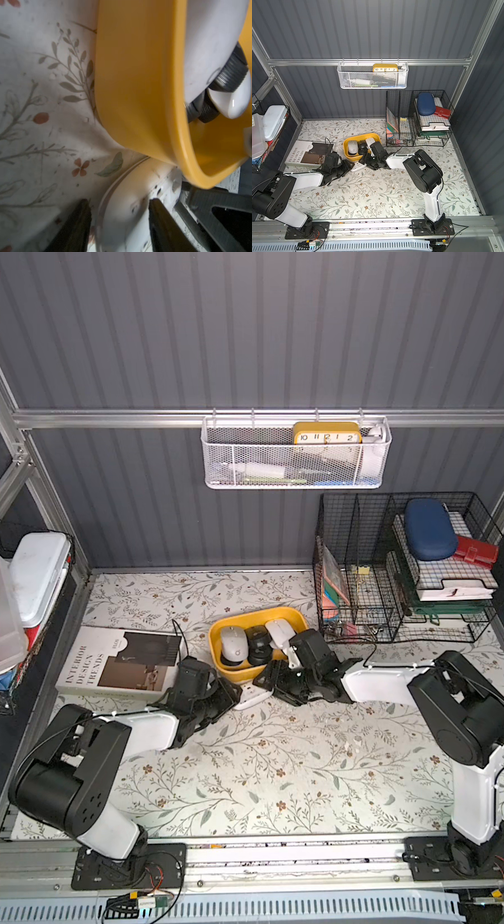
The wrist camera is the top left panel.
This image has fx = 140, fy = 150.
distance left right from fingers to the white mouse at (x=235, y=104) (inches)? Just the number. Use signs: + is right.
5.1
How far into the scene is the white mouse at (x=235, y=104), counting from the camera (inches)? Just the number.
6.1
